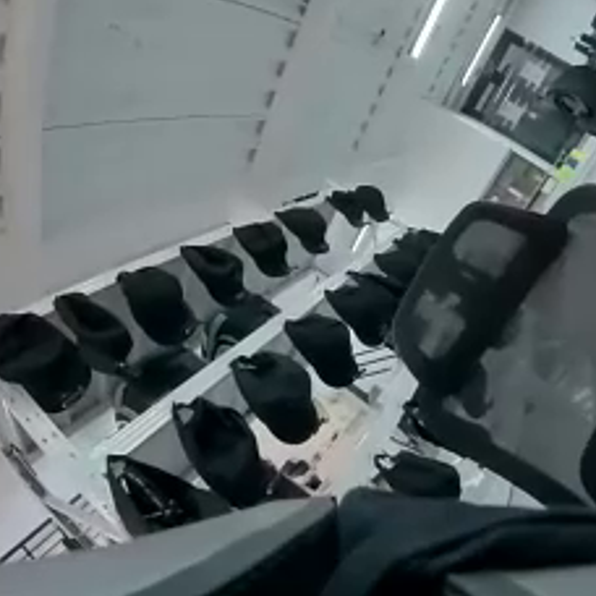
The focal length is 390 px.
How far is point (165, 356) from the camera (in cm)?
110.9
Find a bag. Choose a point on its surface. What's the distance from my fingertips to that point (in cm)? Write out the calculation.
Where the fingertips would meet: pixel (317, 492), depth ≈ 10.7 cm
Bag: pixel (273, 385), depth ≈ 91.2 cm
Ahead = object depth − fingertip depth = 91.2 − 10.7 = 80.5 cm
Right of the fingertips ≈ -15.6 cm
Down from the fingertips ≈ 13.3 cm
Distance = √(ahead² + right² + down²) = √(80.5² + (-15.6)² + 13.3²) = 83.1 cm
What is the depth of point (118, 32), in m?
1.51
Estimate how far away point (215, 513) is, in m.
0.66
